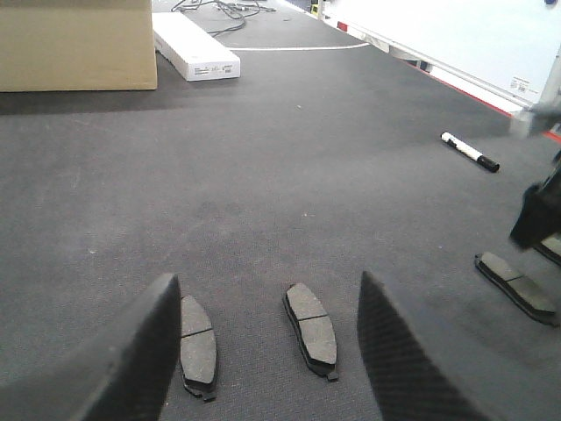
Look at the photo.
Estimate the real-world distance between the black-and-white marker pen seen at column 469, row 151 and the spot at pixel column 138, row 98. It's about 66.8 centimeters.
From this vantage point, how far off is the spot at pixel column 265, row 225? The camera is 57.4 centimeters from the spot at pixel column 265, row 225.
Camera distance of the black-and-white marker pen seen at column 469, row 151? Approximately 79.2 centimeters.
